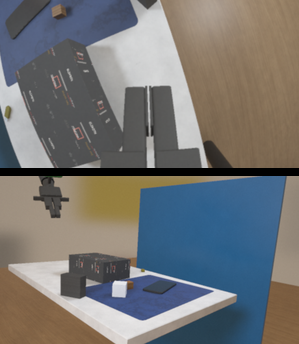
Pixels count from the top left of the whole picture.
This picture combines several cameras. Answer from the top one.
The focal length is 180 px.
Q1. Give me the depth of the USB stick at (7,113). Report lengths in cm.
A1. I'd say 38.9 cm.

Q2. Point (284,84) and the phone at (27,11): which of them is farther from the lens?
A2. Looks like point (284,84).

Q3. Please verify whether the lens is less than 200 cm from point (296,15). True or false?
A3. True

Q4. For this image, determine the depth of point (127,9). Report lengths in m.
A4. That's 0.368 m.

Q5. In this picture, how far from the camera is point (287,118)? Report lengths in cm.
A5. It's about 109.2 cm away.

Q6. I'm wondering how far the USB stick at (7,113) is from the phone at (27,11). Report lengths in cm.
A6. Straight line: 28.6 cm.

